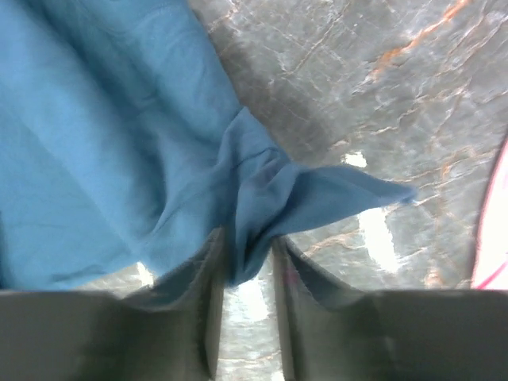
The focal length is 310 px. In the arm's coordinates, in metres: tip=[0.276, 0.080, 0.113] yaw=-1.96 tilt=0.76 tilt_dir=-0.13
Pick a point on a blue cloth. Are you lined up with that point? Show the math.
Blue cloth: pixel (132, 150)
Spot straight below the gripper: (254, 227)
Error right in the image ≈ -0.112 m
Error up in the image ≈ 0.039 m
Image right, in the arm's axes = (cos(yaw), sin(yaw)) = (cos(-1.96), sin(-1.96)) = (-0.379, -0.925)
Image up, in the arm's axes = (-sin(yaw), cos(yaw)) = (0.925, -0.379)
Move = error right * image right + error up * image up = -0.112 * (-0.379, -0.925) + 0.039 * (0.925, -0.379) = (0.079, 0.089) m
Goal = tip + move = (0.276, 0.080) + (0.079, 0.089) = (0.355, 0.169) m
Length of the move = sqrt(0.079^2 + 0.089^2) = 0.119 m
Lined up (within 0.02 m)? 0.119 >= 0.02, so no
